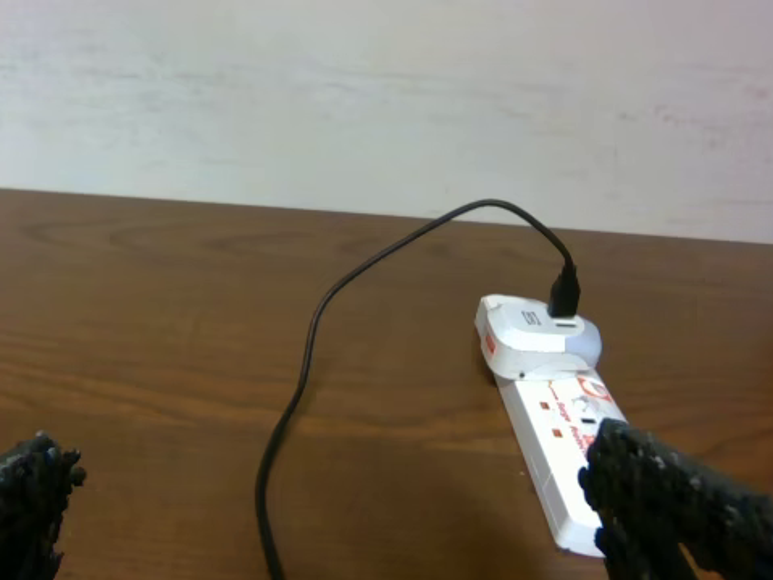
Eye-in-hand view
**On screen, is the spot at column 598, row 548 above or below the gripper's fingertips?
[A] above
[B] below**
[B]

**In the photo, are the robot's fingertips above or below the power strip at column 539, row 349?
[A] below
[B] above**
[A]

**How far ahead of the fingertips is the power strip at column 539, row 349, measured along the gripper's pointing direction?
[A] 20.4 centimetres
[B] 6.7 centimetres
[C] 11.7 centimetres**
[A]

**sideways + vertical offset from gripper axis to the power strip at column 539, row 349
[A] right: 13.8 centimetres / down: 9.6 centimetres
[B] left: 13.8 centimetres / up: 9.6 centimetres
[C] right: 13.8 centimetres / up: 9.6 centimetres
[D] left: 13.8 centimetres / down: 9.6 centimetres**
[A]

